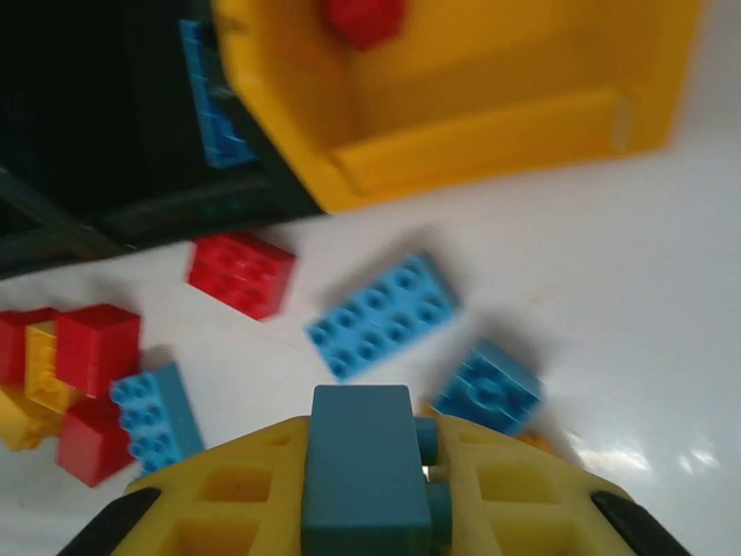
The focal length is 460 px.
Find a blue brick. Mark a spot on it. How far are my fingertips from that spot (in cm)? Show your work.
Where the fingertips would meet: pixel (374, 440), depth ~ 9.4 cm
Blue brick: pixel (158, 419), depth ~ 24.6 cm
Forward = object depth - fingertip depth = 24.6 - 9.4 = 15.2 cm
Right of the fingertips ~ -11.6 cm
Down from the fingertips ~ 4.4 cm
Straight-line distance = sqrt(forward**2 + right**2 + down**2) = sqrt(15.2**2 + (-11.6)**2 + 4.4**2) = 19.6 cm
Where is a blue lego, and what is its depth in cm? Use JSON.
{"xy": [410, 300], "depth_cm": 18.7}
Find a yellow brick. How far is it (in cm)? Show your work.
Position in the image: (48, 390)
Edges: (27, 326), (61, 414)
Apparent size = sqrt((61 - 27)**2 + (414 - 326)**2) = 94 px
Physical size ~ 5.6 cm
Depth = focal length * physical size / apparent size = 460 * 5.6 / 94 = 27.4 cm
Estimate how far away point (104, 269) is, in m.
0.272
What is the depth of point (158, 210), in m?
0.196
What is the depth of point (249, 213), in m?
0.190
